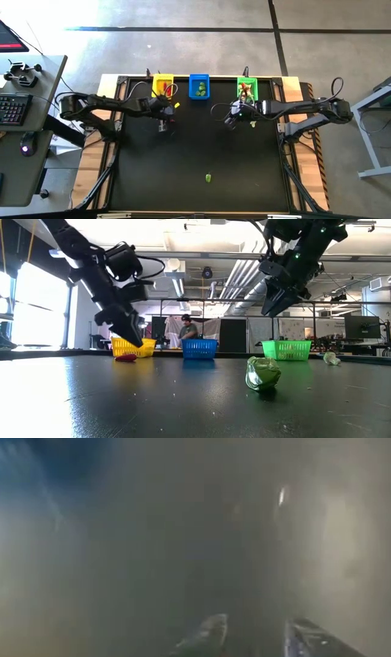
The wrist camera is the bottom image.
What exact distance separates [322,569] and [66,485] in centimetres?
11.8

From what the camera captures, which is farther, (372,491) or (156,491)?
(156,491)

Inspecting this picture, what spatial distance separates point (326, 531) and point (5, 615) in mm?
136

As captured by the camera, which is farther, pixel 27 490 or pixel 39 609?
pixel 27 490

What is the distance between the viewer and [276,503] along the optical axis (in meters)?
0.158

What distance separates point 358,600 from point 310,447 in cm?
6.7

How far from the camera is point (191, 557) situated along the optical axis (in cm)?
15.8

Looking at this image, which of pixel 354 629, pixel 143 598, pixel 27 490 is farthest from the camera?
pixel 27 490

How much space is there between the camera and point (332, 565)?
0.475ft

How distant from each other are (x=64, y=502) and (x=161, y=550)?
0.052 metres

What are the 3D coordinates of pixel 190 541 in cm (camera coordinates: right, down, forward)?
(-0.2, -0.2, 16.0)

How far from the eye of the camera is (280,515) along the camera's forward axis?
156 millimetres

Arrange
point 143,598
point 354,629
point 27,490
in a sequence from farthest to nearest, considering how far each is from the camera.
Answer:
point 27,490, point 143,598, point 354,629

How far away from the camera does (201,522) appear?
0.531ft

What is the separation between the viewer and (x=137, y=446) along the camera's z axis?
0.593 ft

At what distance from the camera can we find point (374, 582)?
0.458 ft

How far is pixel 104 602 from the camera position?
160mm

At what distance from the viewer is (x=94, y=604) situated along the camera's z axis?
16.0cm

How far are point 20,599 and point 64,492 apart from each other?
5.0 cm

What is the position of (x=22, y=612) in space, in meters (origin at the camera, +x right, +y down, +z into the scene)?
(-0.071, 0.027, 0.166)

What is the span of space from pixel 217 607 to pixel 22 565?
0.286 ft

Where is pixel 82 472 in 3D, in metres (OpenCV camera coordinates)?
(-0.050, -0.034, 0.183)

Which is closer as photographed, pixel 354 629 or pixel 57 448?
pixel 354 629
